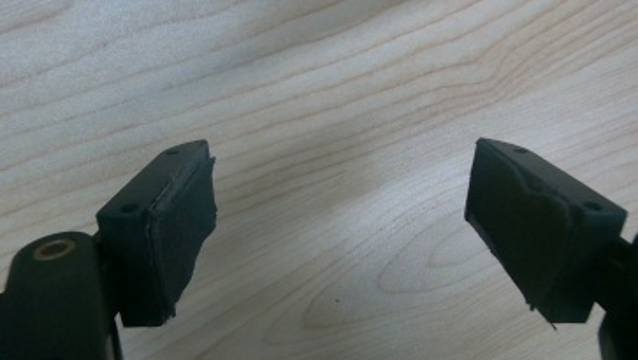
### In this picture, how far from the camera is the spot at pixel (443, 355)? Use millimetres.
Approximately 147 millimeters

### Is the spot at pixel (612, 264) at a shallower depth than the spot at pixel (23, 160)? (Y/N)
Y

### How far does the camera sit from the spot at pixel (377, 57)? Use millimetres.
Approximately 137 millimeters

### How far into the scene is the spot at pixel (319, 93), counting from the camera? Use millimetres.
Approximately 134 millimeters

### Please report the distance between the lens and the spot at pixel (157, 115). Use millimetres.
Approximately 127 millimeters

### Let me check the distance from the spot at pixel (443, 355) to the spot at pixel (377, 57). Use millimetres.
Approximately 115 millimeters

### How far is the spot at pixel (319, 93) to the spot at pixel (157, 115)? Use millimetres.
Approximately 55 millimeters

### How far does the spot at pixel (619, 273) lie from the point of view of this shot? Use millimetres.
Approximately 68 millimeters

